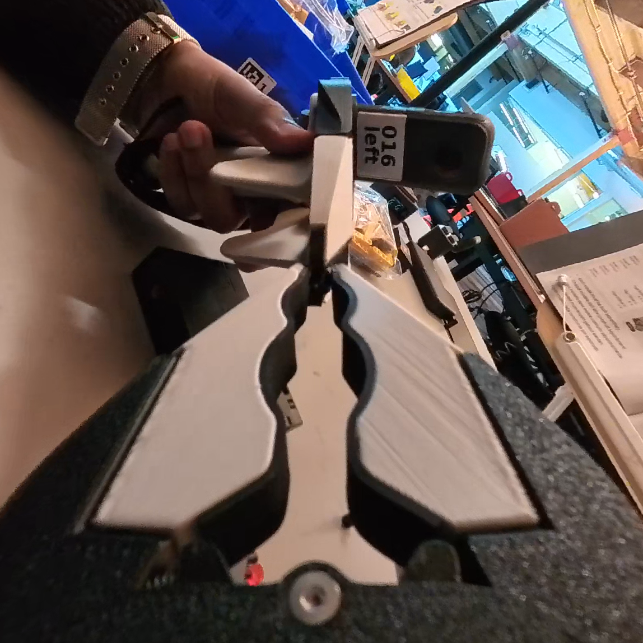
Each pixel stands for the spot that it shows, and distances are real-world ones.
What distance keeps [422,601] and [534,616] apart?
0.013 m

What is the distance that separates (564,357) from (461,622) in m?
0.424

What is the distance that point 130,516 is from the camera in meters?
0.066

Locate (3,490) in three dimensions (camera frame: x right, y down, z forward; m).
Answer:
(-0.101, 0.053, 0.145)

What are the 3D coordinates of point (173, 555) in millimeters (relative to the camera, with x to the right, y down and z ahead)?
(-20, 32, 62)

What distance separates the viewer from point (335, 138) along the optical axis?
181mm

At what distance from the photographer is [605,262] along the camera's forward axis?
0.477 meters

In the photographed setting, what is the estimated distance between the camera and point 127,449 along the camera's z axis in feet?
0.248

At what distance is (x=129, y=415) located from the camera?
0.270 feet

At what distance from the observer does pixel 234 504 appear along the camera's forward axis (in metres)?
0.067

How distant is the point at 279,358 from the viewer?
0.325 feet

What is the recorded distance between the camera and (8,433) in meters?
0.155

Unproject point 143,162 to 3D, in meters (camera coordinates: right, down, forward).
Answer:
(-0.098, -0.088, 0.248)

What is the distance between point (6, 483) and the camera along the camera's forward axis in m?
0.147

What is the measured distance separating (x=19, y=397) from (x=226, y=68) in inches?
7.58
